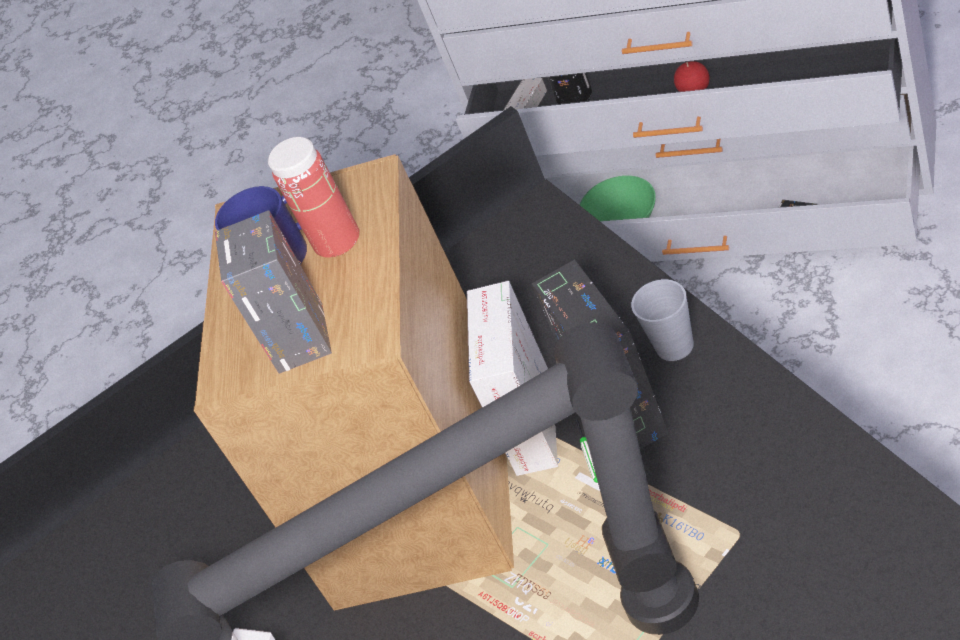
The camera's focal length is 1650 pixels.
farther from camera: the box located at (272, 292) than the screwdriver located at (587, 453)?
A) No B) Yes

A)

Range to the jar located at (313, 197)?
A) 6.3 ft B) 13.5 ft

A)

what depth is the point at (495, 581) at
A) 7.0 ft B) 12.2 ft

A)

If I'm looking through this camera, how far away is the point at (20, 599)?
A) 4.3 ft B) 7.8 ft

B)

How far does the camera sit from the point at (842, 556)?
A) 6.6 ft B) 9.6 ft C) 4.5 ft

A)

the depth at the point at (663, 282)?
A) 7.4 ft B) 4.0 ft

A)

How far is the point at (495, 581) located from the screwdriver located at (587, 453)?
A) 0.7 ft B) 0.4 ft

A)

